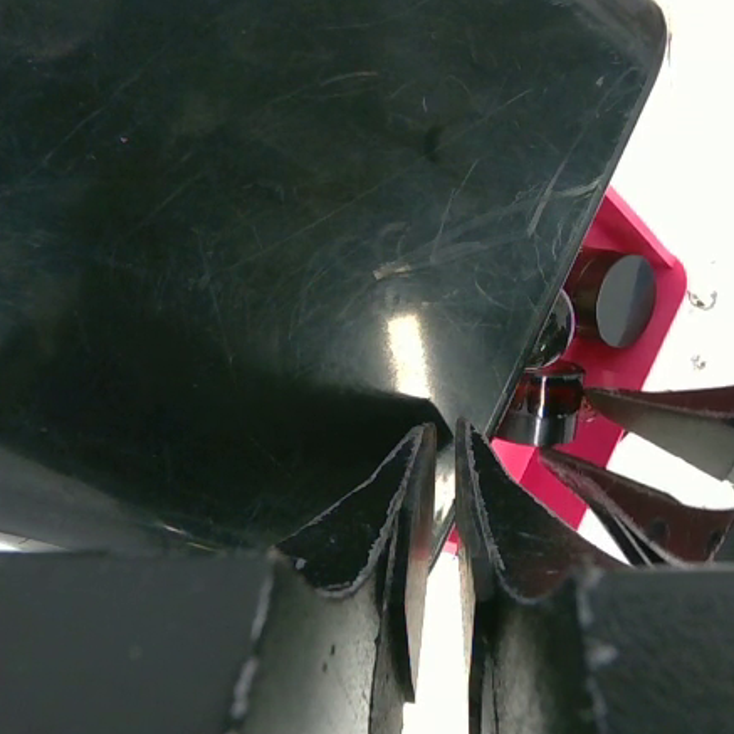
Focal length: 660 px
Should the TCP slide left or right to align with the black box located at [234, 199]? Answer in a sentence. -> I'm going with left.
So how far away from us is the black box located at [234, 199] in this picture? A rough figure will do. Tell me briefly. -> About 136 millimetres from the camera.
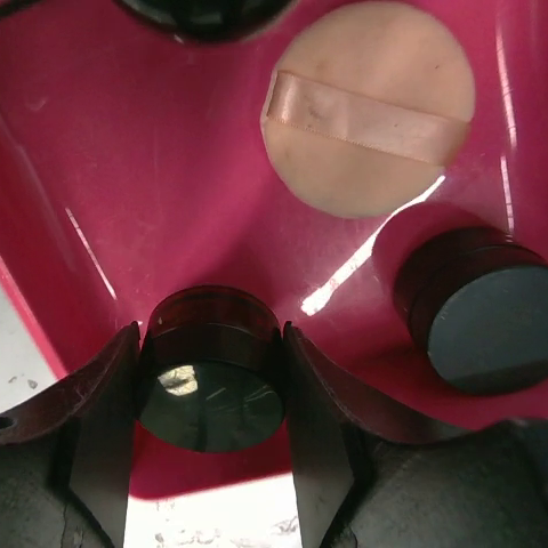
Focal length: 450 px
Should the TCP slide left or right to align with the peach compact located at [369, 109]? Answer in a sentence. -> I'm going with right.
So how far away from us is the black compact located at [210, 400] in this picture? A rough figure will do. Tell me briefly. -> About 123 millimetres from the camera.
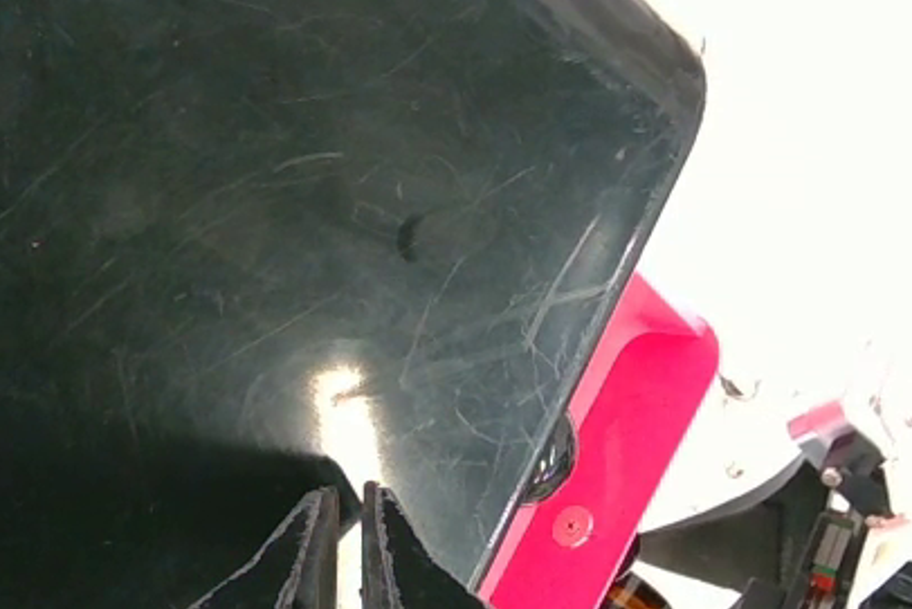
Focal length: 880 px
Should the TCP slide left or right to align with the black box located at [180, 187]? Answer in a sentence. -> I'm going with left.
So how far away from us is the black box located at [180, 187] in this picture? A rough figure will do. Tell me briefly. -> About 146 millimetres from the camera.
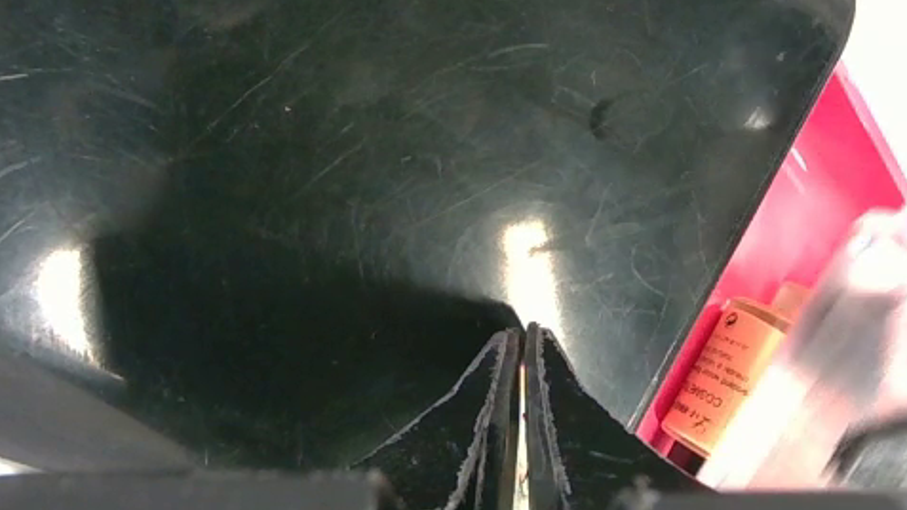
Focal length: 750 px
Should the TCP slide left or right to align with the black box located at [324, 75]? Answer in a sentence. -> I'm going with left.
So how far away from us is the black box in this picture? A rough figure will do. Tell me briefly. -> About 140 millimetres from the camera.
